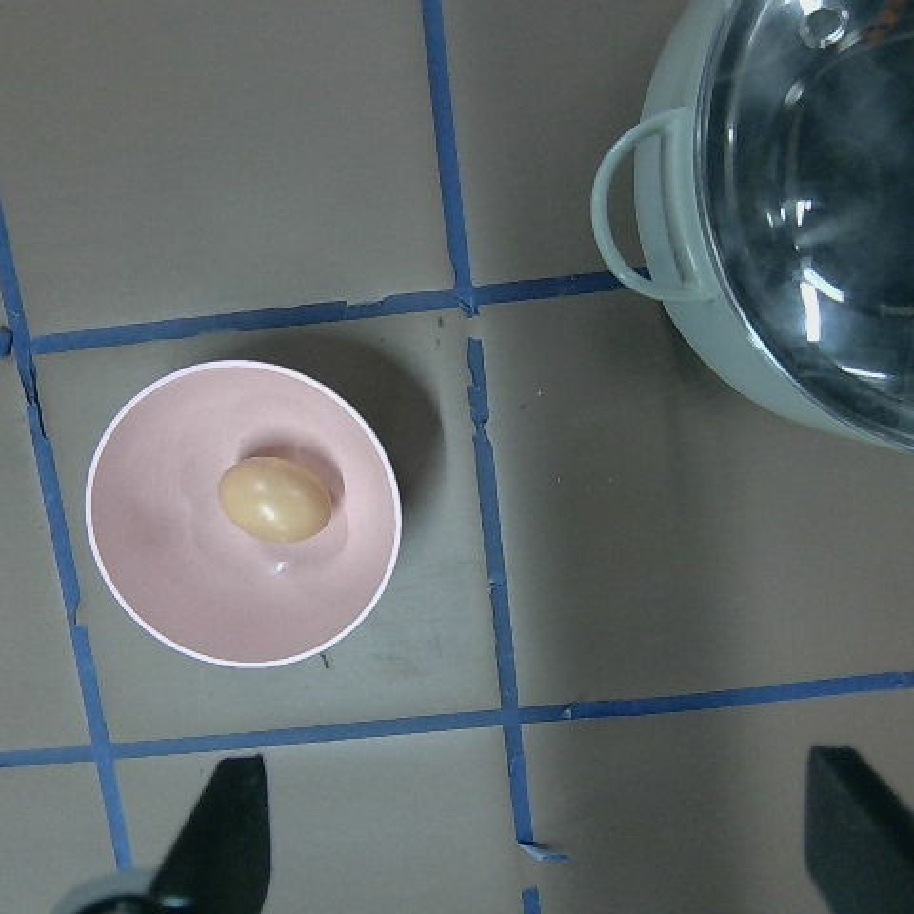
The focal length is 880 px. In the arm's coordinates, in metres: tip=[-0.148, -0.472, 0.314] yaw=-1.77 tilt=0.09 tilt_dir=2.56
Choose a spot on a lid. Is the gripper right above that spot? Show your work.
Lid: pixel (886, 242)
Where the gripper would land: (506, 452)
Gap right in the image ≈ 0.137 m
Gap up in the image ≈ 0.103 m
Image right, in the arm's axes = (cos(yaw), sin(yaw)) = (cos(-1.77), sin(-1.77)) = (-0.198, -0.980)
Image up, in the arm's axes = (-sin(yaw), cos(yaw)) = (0.980, -0.198)
Move = gap right · image right + gap up · image up = 0.137 · (-0.198, -0.980) + 0.103 · (0.980, -0.198) = (0.074, -0.155) m
Goal = tip + move = (-0.148, -0.472) + (0.074, -0.155) = (-0.074, -0.627) m
Distance to move = √(0.074² + (-0.155)²) = 0.172 m
Lined up (within 0.02 m)? 0.172 ≥ 0.02, so no
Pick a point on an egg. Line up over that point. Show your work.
Egg: pixel (273, 496)
Where the gripper would land: (506, 452)
Gap right in the image ≈ -0.120 m
Gap up in the image ≈ -0.017 m
Image right, in the arm's axes = (cos(yaw), sin(yaw)) = (cos(-1.77), sin(-1.77)) = (-0.198, -0.980)
Image up, in the arm's axes = (-sin(yaw), cos(yaw)) = (0.980, -0.198)
Move = gap right · image right + gap up · image up = -0.120 · (-0.198, -0.980) + (-0.017) · (0.980, -0.198) = (0.007, 0.121) m
Goal = tip + move = (-0.148, -0.472) + (0.007, 0.121) = (-0.141, -0.351) m
Distance to move = √(0.007² + 0.121²) = 0.121 m
Lined up to begin with (within 0.02 m)? 0.121 ≥ 0.02, so no
